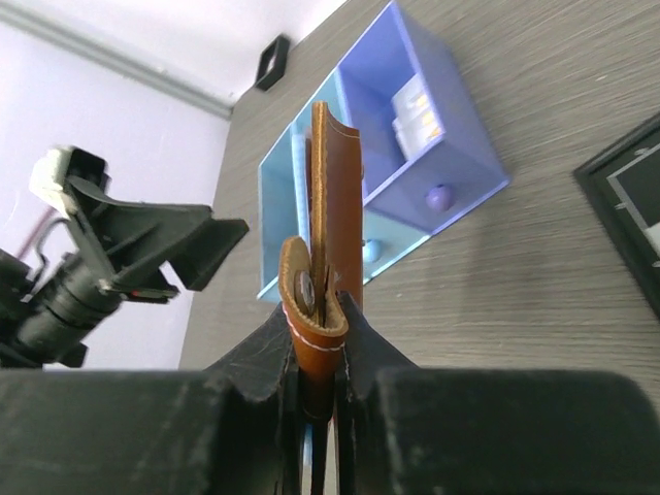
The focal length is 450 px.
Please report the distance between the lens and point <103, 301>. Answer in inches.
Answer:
Close to 13.1 inches.
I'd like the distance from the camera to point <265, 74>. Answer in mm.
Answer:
It's 717 millimeters away.
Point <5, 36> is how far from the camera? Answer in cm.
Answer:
Approximately 72.3 centimeters.
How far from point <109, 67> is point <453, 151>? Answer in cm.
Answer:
It comes to 76.0 centimeters.
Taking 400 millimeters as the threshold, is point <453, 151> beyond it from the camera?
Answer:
nope
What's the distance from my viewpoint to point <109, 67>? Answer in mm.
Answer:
It's 805 millimeters away.
